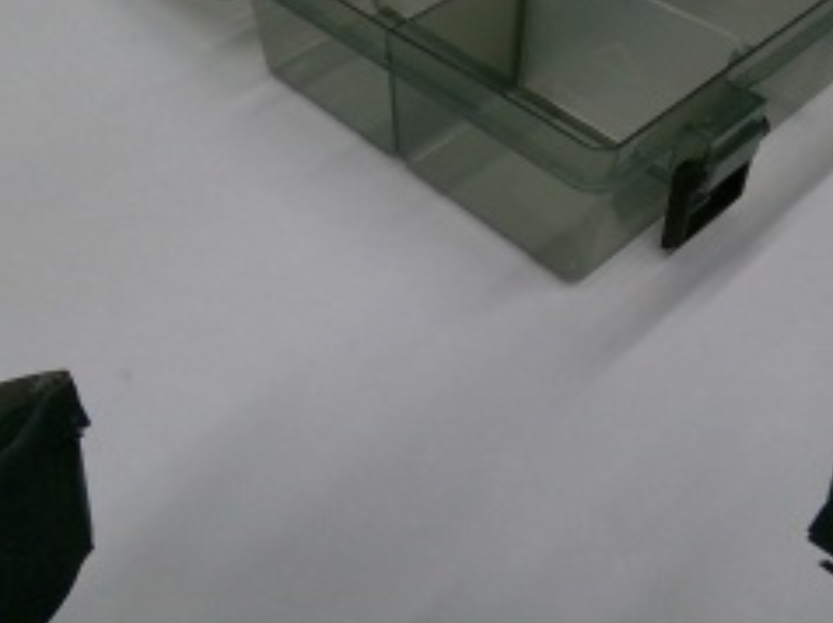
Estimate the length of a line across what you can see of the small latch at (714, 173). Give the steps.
Actual size ≈ 3.0 cm
Edges: (665, 223), (764, 124)
Size in the image = √((764 − 665)² + (223 − 124)²) = 140 px
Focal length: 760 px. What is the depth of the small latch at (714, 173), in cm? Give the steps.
Depth = focal length × actual size / size in the image = 760 × 3.0 / 140 = 16.3 cm
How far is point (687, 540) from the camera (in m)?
0.148
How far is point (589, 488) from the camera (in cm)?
15.5
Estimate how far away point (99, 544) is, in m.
0.154
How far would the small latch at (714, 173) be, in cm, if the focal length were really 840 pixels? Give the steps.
Depth = focal length × actual size / size in the image = 840 × 3.0 / 140 = 18.0 cm
